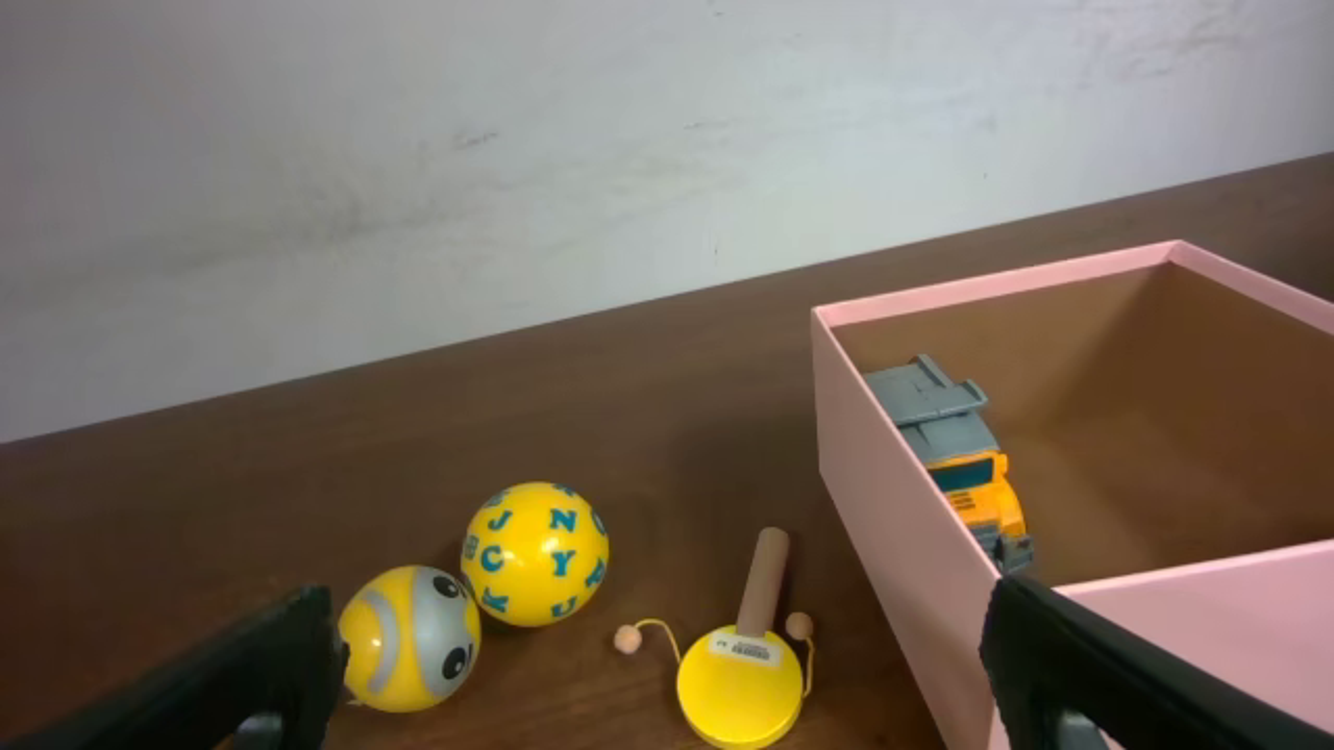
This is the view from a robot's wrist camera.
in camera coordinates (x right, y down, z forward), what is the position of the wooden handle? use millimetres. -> (47, 80, 314)
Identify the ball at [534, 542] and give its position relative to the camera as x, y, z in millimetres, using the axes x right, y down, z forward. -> (-56, 69, 281)
